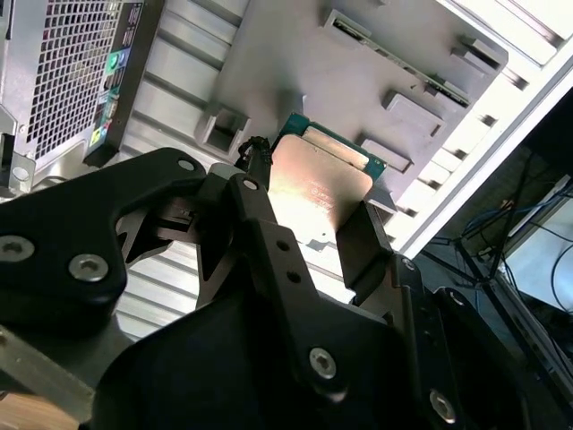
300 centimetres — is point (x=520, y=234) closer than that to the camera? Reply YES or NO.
YES
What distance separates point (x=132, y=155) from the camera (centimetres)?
36.4 centimetres
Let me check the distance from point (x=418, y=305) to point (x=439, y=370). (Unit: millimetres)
21 millimetres
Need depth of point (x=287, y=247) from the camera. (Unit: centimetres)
9.1 centimetres
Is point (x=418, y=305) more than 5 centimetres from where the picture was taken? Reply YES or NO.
YES
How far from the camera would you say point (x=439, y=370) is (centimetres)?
7.8 centimetres
